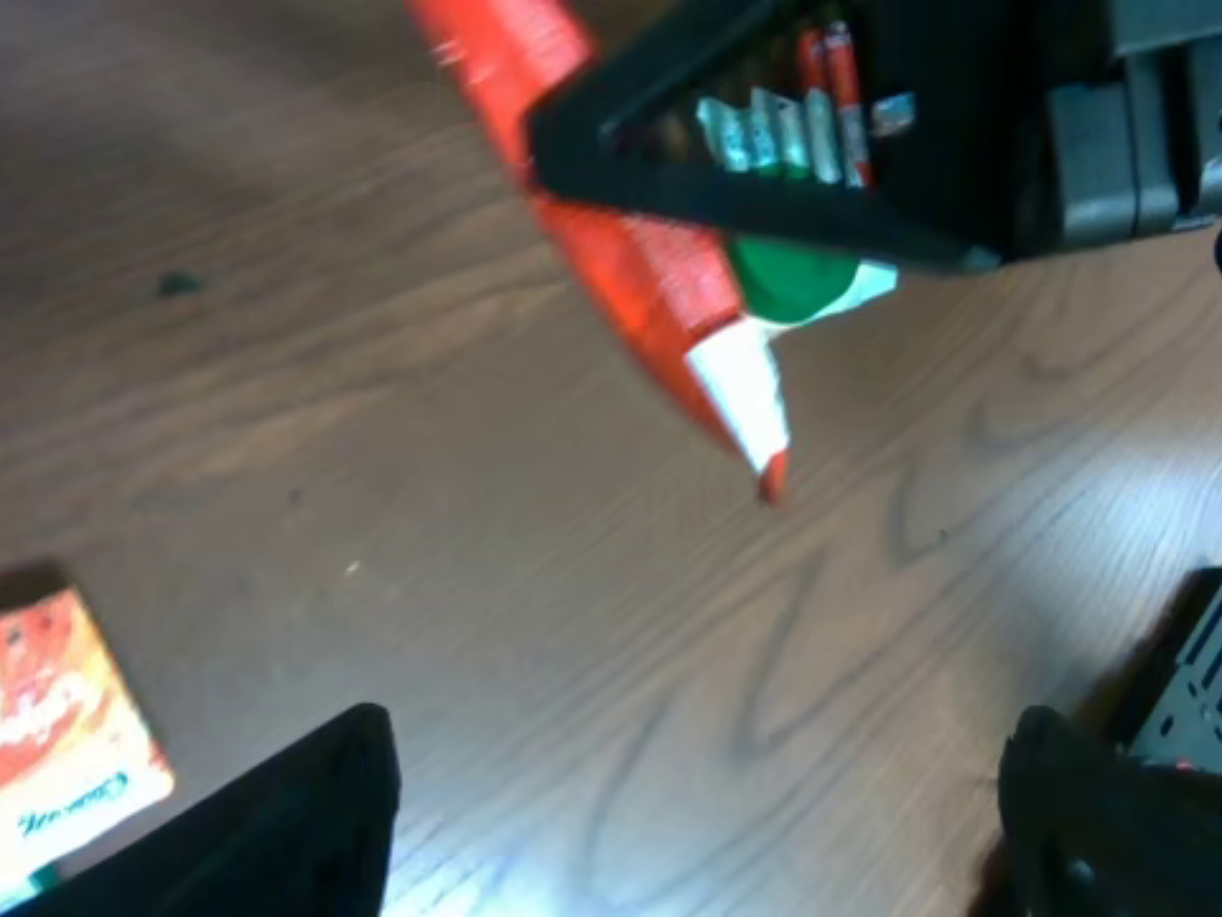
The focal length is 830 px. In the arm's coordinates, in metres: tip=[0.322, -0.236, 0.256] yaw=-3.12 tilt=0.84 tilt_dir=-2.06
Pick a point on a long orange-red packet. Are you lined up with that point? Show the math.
Long orange-red packet: at (515, 47)
Where the gripper would land, going straight down: (367, 693)
Offset right in the picture: about -0.017 m (measured parallel to the ground, though from here the point appears right of the landing spot)
Offset up in the picture: about 0.115 m
Picture right, in the arm's axes = (cos(yaw), sin(yaw)) = (cos(-3.12), sin(-3.12)) = (-1.000, -0.022)
Picture up, in the arm's axes = (-sin(yaw), cos(yaw)) = (0.022, -1.000)
Move = offset right * picture right + offset up * picture up = -0.017 * (-1.000, -0.022) + 0.115 * (0.022, -1.000) = (0.020, -0.115) m
Target = tip + move = (0.322, -0.236) + (0.020, -0.115) = (0.342, -0.351) m
Length of the move = sqrt(0.020^2 + (-0.115)^2) = 0.117 m
Lined up (within 0.02 m)? 0.117 >= 0.02, so no
